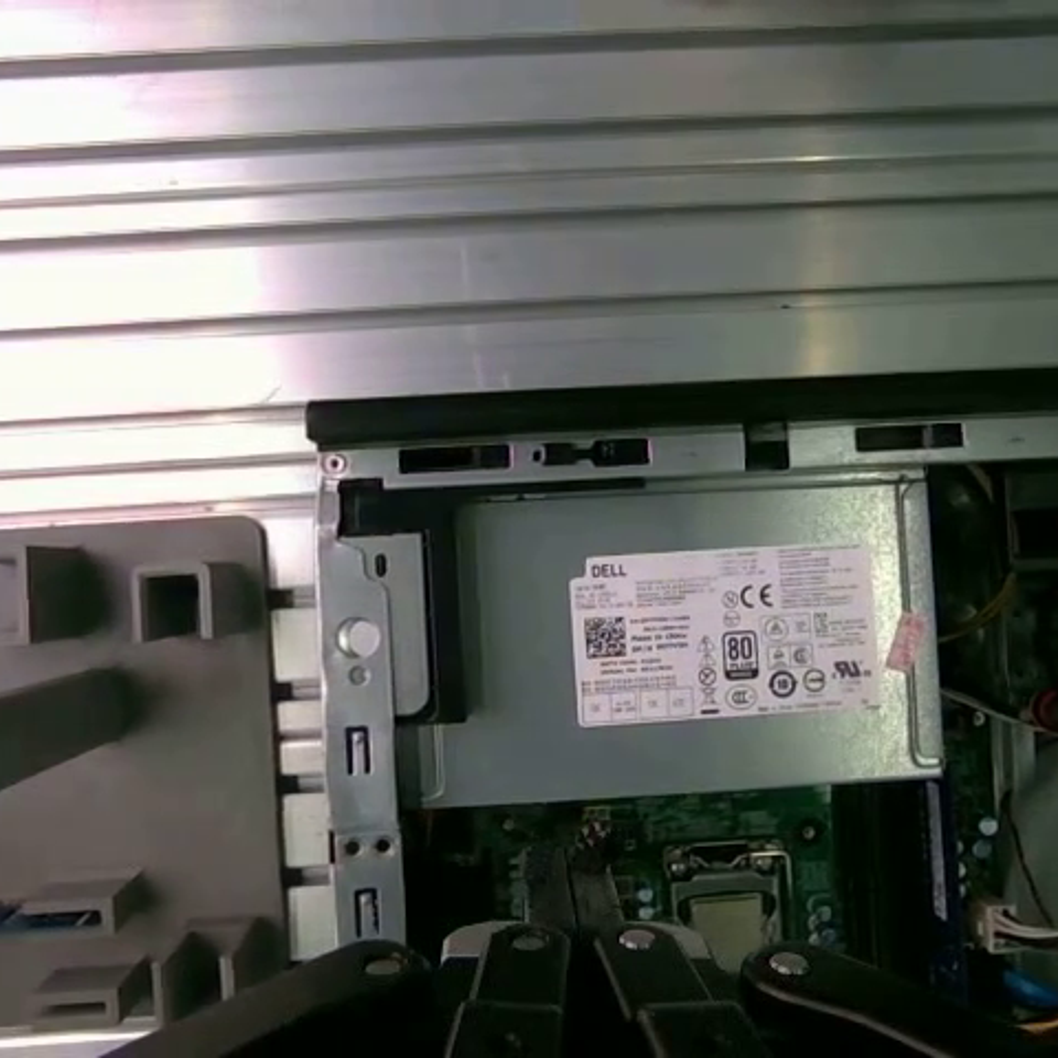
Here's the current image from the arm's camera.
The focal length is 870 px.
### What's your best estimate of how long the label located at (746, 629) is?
about 7.7cm

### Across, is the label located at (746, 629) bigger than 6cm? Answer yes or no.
no

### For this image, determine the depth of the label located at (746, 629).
about 22.1cm

